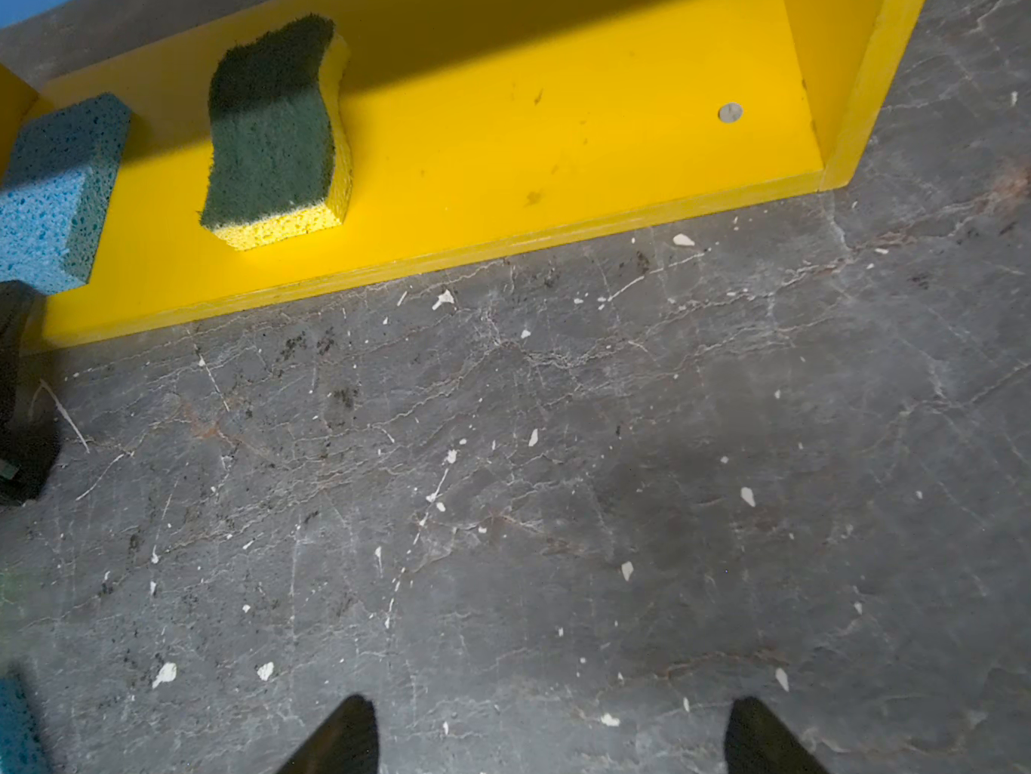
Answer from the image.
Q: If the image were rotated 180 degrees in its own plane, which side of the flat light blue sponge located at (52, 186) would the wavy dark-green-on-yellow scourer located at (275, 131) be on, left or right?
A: left
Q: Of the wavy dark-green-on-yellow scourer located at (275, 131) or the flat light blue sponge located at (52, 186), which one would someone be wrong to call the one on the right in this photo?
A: the flat light blue sponge
